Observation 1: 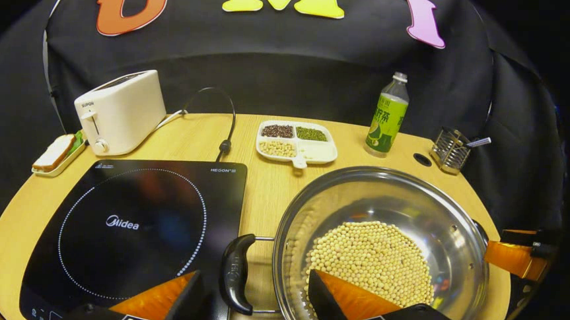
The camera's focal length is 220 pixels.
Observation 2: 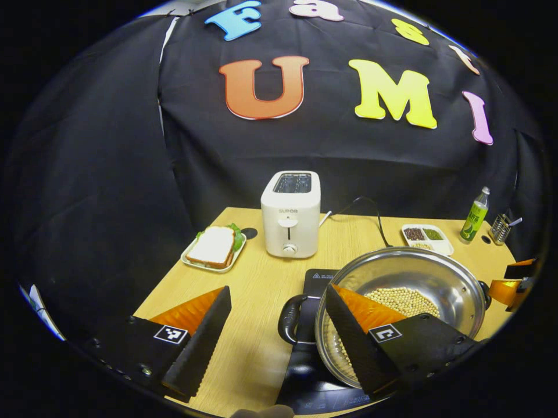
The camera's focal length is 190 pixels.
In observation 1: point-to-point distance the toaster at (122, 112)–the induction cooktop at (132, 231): 26 cm.
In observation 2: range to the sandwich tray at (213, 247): 37 cm.
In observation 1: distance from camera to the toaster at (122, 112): 29 cm.
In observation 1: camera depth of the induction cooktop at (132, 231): 16 cm.
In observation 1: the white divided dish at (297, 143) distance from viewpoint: 40 cm.
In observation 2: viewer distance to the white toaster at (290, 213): 32 cm.
